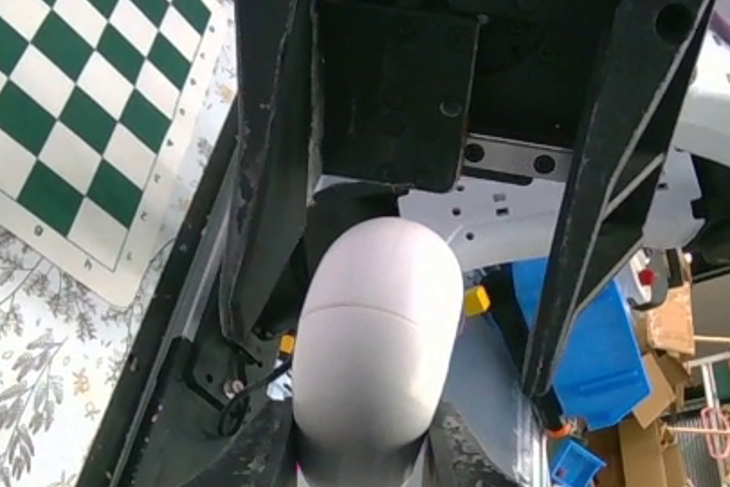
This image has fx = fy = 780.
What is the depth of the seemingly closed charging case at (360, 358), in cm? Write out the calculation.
Actual span ≈ 2.7 cm
Edges: (297, 343), (445, 380)
Apparent span = √((445 - 297)² + (380 - 343)²) = 153 px
Distance from the camera = focal length × actual span / apparent span = 780 × 2.7 / 153 = 13.8 cm
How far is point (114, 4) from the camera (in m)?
0.57
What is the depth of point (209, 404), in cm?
53.6
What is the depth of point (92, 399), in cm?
45.9
